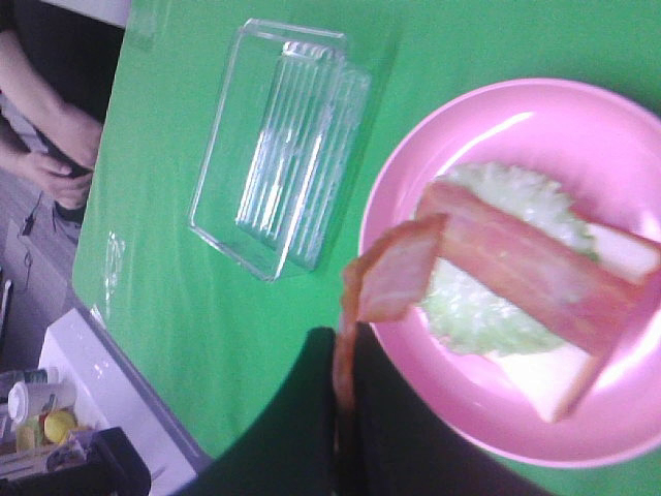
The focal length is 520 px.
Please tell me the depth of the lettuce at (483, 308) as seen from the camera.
296 mm.
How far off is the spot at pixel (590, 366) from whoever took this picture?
262 mm.
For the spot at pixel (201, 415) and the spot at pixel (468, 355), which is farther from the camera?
The spot at pixel (201, 415).
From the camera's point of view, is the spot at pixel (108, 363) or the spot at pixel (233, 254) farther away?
The spot at pixel (108, 363).
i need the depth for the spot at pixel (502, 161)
324 mm.
